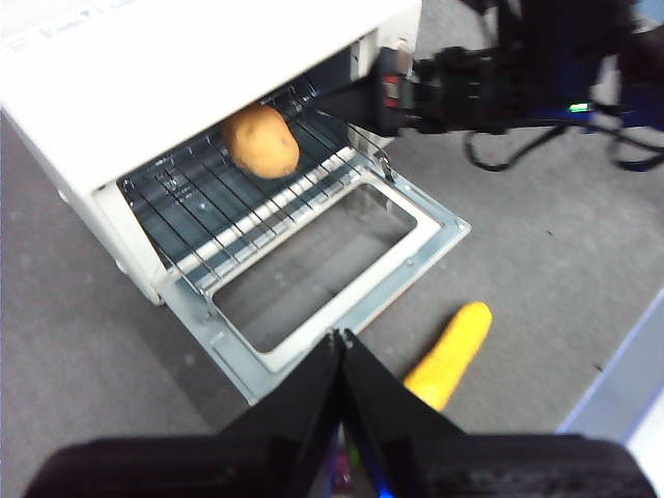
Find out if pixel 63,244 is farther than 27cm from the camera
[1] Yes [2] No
1

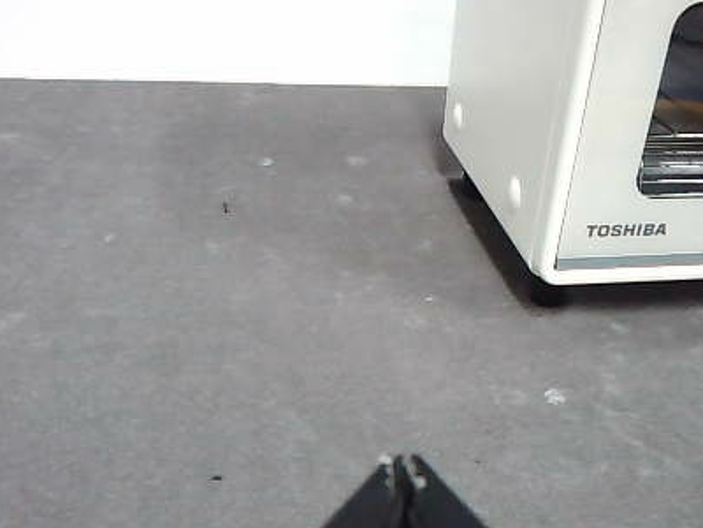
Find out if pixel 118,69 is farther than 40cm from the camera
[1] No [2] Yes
2

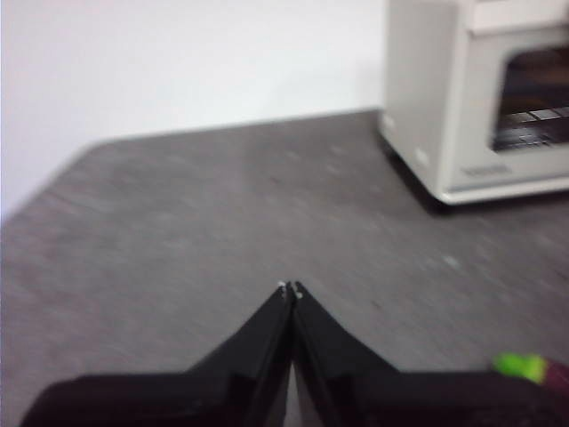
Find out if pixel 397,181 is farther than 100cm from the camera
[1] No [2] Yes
1

